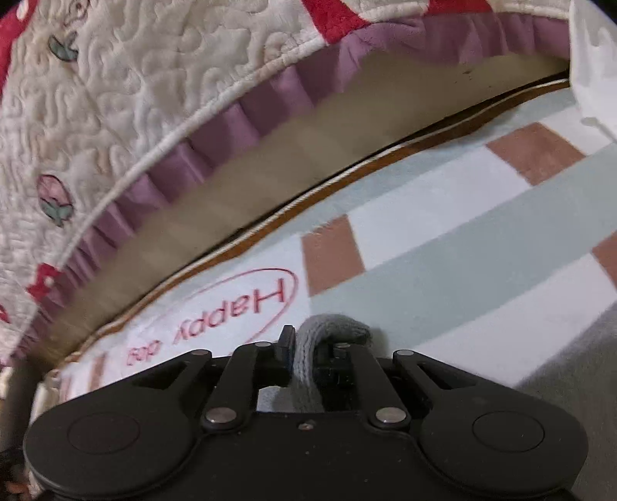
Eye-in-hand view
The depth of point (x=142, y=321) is 348 millimeters.
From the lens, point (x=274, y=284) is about 237 millimeters away.
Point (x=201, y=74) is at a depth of 189 millimeters.
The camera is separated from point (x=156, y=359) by 274 millimeters.
